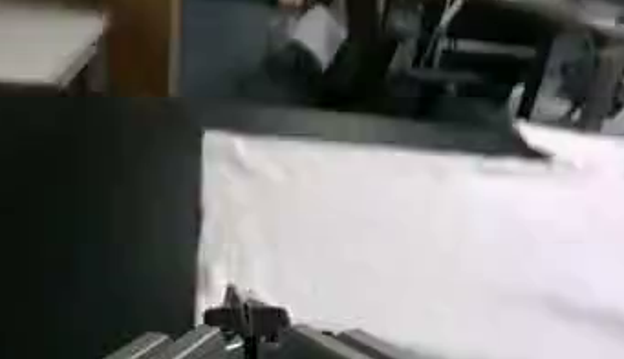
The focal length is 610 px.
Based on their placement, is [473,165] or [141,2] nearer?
[473,165]

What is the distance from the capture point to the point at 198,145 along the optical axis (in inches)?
23.25

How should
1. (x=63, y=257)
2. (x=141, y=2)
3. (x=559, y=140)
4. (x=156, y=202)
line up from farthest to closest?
(x=141, y=2) > (x=559, y=140) > (x=156, y=202) > (x=63, y=257)

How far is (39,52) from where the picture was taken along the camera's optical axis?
33.85 inches

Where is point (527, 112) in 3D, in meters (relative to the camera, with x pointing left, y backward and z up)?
(-0.971, -2.962, 0.309)

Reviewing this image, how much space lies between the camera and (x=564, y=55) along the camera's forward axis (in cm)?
345.0

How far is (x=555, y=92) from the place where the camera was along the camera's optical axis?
3526 mm

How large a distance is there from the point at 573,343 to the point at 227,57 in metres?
4.15

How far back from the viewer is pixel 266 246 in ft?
1.46

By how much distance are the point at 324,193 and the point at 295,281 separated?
0.14 meters

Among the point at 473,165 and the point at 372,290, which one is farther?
the point at 473,165

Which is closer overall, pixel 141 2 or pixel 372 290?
pixel 372 290

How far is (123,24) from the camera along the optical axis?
1245mm

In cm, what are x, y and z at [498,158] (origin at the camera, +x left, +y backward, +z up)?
(-19.0, -67.0, 2.2)

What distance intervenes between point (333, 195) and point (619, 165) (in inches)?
13.65

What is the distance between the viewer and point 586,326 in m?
0.42

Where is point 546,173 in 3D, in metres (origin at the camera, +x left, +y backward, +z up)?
(-0.232, -0.655, 0.007)

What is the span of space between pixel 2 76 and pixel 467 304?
636 millimetres

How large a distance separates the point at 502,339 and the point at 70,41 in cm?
81.7

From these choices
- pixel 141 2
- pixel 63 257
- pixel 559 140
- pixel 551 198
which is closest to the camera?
pixel 63 257

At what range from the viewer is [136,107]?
669 millimetres

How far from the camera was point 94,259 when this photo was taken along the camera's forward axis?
39.4cm

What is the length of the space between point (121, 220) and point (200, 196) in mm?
76
